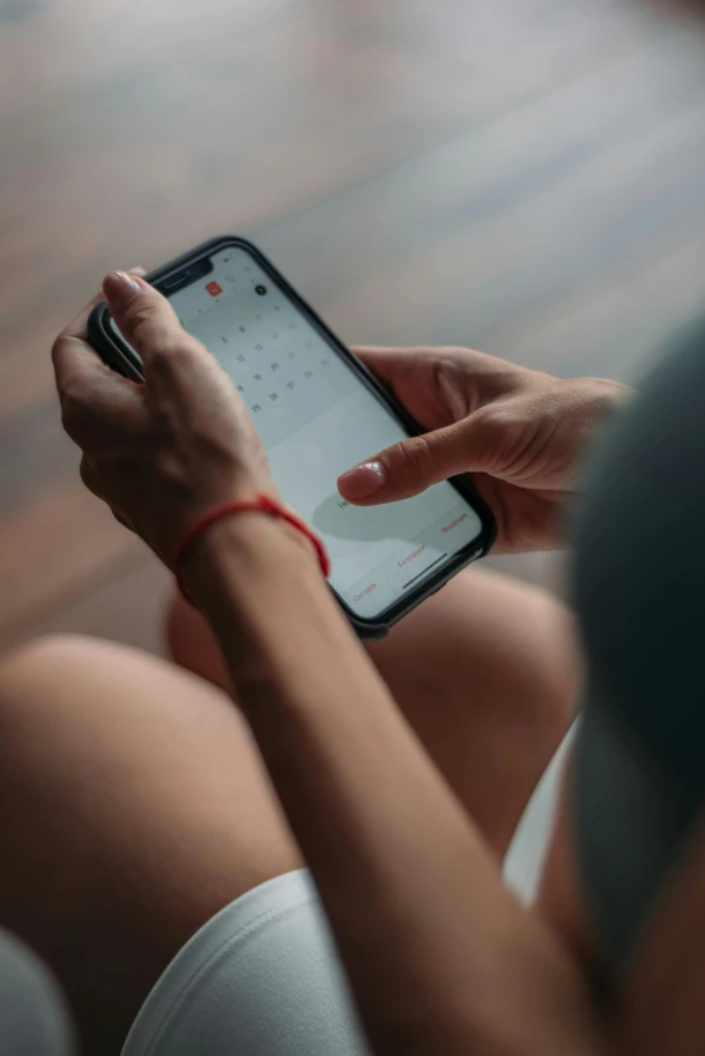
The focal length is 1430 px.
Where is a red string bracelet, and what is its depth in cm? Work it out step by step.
Position in the image: (242, 508)
Endpoints: (181, 540), (307, 524)
Size in pixels = √((307 − 181)² + (540 − 524)²) = 127 px
Real size ≈ 5.0 cm
Depth = focal length × real size ÷ size in pixels = 1430 × 5.0 ÷ 127 = 56.3 cm
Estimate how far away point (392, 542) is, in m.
0.748
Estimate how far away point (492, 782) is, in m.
0.709
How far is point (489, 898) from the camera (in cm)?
49.0
